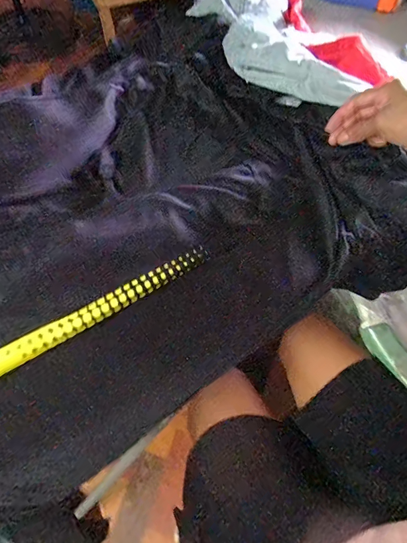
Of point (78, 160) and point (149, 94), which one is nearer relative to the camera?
point (78, 160)

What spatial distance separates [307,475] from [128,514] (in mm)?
577

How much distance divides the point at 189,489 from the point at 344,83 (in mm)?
568

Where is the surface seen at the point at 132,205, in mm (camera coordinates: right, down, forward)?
(-78, -74, 414)

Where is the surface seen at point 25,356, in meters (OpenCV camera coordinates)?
(-0.151, 0.072, 0.326)

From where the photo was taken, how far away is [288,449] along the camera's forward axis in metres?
0.525

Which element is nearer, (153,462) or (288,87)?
(288,87)

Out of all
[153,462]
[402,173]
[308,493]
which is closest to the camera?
[402,173]

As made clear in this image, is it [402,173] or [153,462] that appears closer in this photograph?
[402,173]

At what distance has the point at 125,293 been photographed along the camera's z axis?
14.33 inches

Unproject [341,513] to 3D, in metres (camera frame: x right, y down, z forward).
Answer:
(0.174, 0.304, 0.483)

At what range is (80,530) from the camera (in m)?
0.849

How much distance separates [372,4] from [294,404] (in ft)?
2.249

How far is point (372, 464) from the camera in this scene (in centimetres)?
50.7

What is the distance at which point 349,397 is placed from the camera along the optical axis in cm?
53.9

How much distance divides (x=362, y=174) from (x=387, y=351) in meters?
0.262

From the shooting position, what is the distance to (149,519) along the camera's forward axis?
0.908 m

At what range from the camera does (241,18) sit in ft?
1.773

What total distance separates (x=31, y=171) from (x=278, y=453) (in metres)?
0.489

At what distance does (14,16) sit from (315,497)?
2579 millimetres

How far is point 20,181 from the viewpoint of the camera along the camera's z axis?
17.46 inches

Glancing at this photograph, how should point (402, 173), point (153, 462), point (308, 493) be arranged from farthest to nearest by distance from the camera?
point (153, 462), point (308, 493), point (402, 173)

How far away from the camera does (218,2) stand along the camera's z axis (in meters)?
0.566
